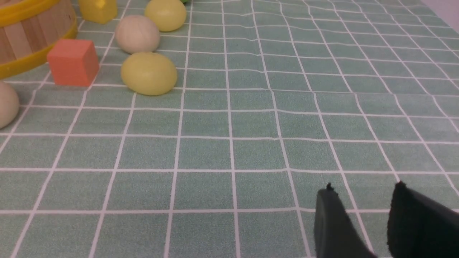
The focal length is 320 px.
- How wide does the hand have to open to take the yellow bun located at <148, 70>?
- about 56 mm
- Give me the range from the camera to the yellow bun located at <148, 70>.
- about 324 mm
